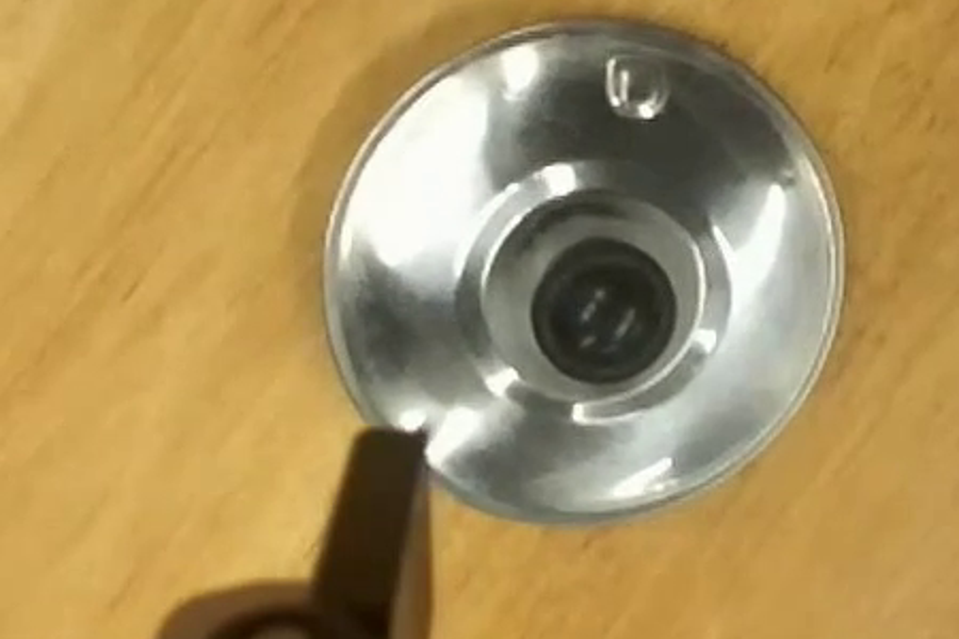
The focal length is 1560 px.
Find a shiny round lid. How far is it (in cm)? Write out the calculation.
Pixel: (580, 275)
Opposite edges: (397, 107), (775, 432)
Apparent size = √((775 − 397)² + (432 − 107)²) = 499 px
Real size ≈ 9.3 cm
Depth = focal length × real size ÷ apparent size = 1560 × 9.3 ÷ 499 = 29.1 cm
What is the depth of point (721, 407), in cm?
29.1
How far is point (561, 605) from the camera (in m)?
0.312
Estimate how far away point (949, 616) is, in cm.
32.5
